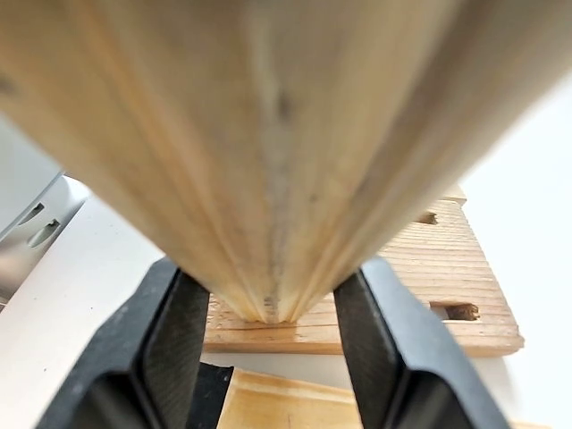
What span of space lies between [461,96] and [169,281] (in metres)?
0.068

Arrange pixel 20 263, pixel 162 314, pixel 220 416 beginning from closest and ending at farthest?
pixel 162 314, pixel 220 416, pixel 20 263

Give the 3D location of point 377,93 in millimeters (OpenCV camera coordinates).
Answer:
(13, -19, 37)

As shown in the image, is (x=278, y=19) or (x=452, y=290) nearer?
(x=278, y=19)

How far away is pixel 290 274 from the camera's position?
66 mm

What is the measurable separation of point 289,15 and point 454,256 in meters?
0.145

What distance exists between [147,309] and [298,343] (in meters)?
0.069

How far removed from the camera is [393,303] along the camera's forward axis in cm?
6.2

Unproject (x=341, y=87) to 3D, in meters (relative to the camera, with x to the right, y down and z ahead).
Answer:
(0.008, -0.019, 0.036)

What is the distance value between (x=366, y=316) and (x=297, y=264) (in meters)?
0.021

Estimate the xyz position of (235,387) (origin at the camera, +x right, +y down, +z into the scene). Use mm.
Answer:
(-19, 66, 114)

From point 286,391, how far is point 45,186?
19.5 centimetres

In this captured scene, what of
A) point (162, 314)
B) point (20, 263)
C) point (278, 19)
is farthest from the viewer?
point (20, 263)

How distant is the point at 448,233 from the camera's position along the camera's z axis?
148mm

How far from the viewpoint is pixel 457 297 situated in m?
0.126

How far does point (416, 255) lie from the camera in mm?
137

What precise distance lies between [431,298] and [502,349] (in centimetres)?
3.6

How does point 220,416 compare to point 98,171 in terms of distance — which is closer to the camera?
point 98,171

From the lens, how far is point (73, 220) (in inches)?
8.46

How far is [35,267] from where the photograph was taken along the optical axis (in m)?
0.190

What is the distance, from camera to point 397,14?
30 millimetres

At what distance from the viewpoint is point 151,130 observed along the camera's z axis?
0.128ft

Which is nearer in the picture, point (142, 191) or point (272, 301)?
point (142, 191)
